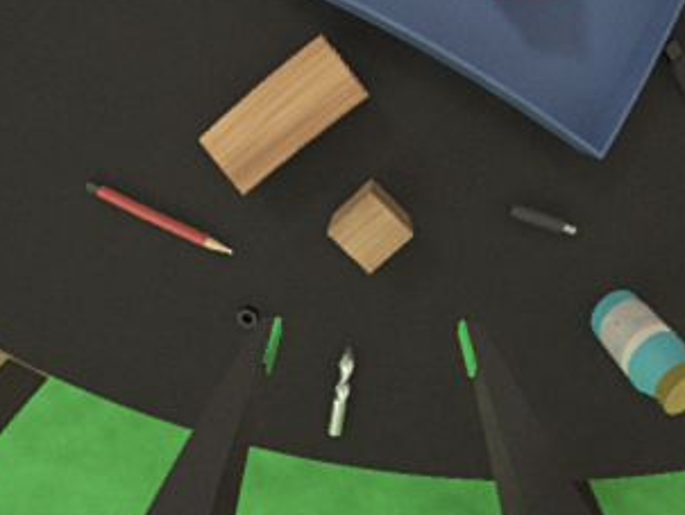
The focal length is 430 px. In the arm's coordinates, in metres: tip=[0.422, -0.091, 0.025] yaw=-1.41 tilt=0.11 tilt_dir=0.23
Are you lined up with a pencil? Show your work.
Pencil: pixel (153, 216)
Going straight down, the gripper lands at: (372, 248)
Gap right in the image ≈ -0.143 m
Gap up in the image ≈ 0.007 m
Image right, in the arm's axes = (cos(yaw), sin(yaw)) = (cos(-1.41), sin(-1.41)) = (0.160, -0.987)
Image up, in the arm's axes = (-sin(yaw), cos(yaw)) = (0.987, 0.160)
Move = gap right × image right + gap up × image up = -0.143 × (0.160, -0.987) + 0.007 × (0.987, 0.160) = (-0.016, 0.142) m
Target = tip + move = (0.422, -0.091) + (-0.016, 0.142) = (0.406, 0.051) m
Length of the move = √((-0.016)² + 0.142²) = 0.143 m
Lined up (within 0.02 m)? 0.143 ≥ 0.02, so no
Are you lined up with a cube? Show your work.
Cube: pixel (370, 225)
Going straight down, the gripper lands at: (372, 248)
Gap right in the image ≈ -0.002 m
Gap up in the image ≈ 0.013 m
Image right, in the arm's axes = (cos(yaw), sin(yaw)) = (cos(-1.41), sin(-1.41)) = (0.160, -0.987)
Image up, in the arm's axes = (-sin(yaw), cos(yaw)) = (0.987, 0.160)
Move = gap right × image right + gap up × image up = -0.002 × (0.160, -0.987) + 0.013 × (0.987, 0.160) = (0.013, 0.004) m
Target = tip + move = (0.422, -0.091) + (0.013, 0.004) = (0.435, -0.087) m
Length of the move = √(0.013² + 0.004²) = 0.014 m
Lined up (within 0.02 m)? 0.014 < 0.02, so yes
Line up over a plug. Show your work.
Plug: pixel (540, 218)
Going straight down, the gripper lands at: (372, 248)
Gap right in the image ≈ 0.101 m
Gap up in the image ≈ 0.013 m
Image right, in the arm's axes = (cos(yaw), sin(yaw)) = (cos(-1.41), sin(-1.41)) = (0.160, -0.987)
Image up, in the arm's axes = (-sin(yaw), cos(yaw)) = (0.987, 0.160)
Move = gap right × image right + gap up × image up = 0.101 × (0.160, -0.987) + 0.013 × (0.987, 0.160) = (0.029, -0.098) m
Target = tip + move = (0.422, -0.091) + (0.029, -0.098) = (0.451, -0.189) m
Length of the move = √(0.029² + (-0.098)²) = 0.102 m
Lined up to begin with (within 0.02 m)? 0.102 ≥ 0.02, so no
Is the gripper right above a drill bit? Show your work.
Drill bit: pixel (341, 393)
Going straight down, the gripper lands at: (372, 248)
Gap right in the image ≈ -0.021 m
Gap up in the image ≈ -0.125 m
Image right, in the arm's axes = (cos(yaw), sin(yaw)) = (cos(-1.41), sin(-1.41)) = (0.160, -0.987)
Image up, in the arm's axes = (-sin(yaw), cos(yaw)) = (0.987, 0.160)
Move = gap right × image right + gap up × image up = -0.021 × (0.160, -0.987) + (-0.125) × (0.987, 0.160) = (-0.127, 0.001) m
Target = tip + move = (0.422, -0.091) + (-0.127, 0.001) = (0.295, -0.090) m
Length of the move = √((-0.127)² + 0.001²) = 0.127 m
Lined up (within 0.02 m)? 0.127 ≥ 0.02, so no
